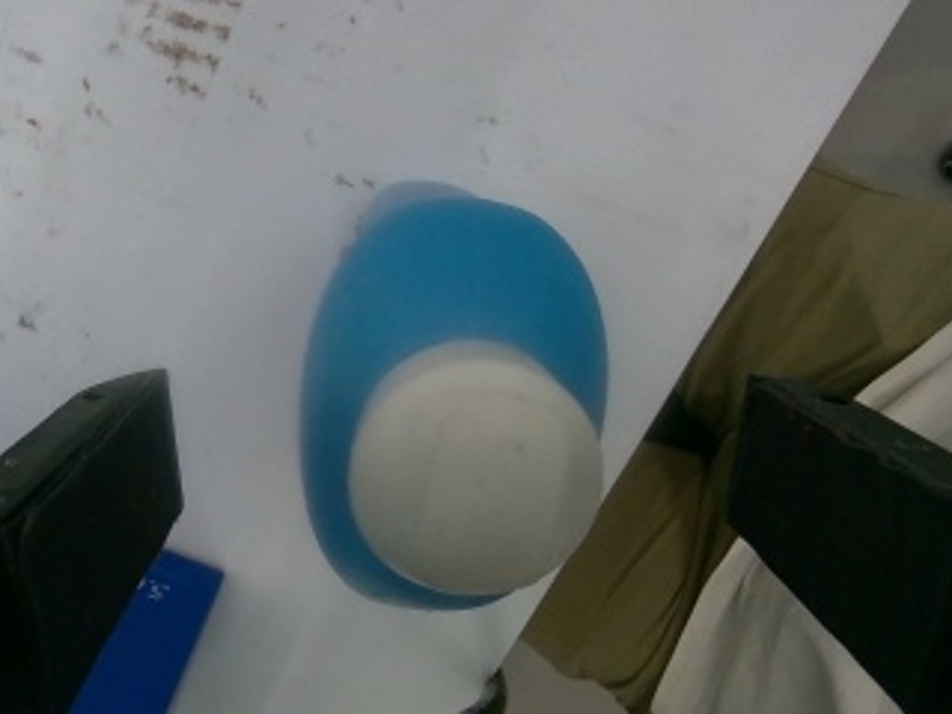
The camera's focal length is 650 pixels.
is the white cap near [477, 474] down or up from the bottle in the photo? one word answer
Down.
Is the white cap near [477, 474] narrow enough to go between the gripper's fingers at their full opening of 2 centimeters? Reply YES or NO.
NO.
